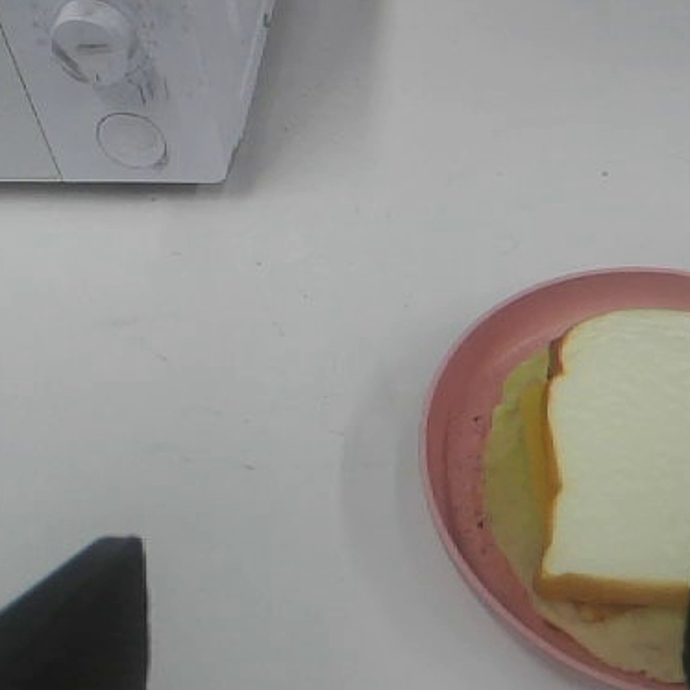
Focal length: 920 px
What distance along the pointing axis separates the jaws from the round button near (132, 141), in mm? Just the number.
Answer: 411
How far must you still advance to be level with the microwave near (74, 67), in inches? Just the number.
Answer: 14.6
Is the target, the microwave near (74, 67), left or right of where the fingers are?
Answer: left
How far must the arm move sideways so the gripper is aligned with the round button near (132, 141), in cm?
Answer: left: 14.5
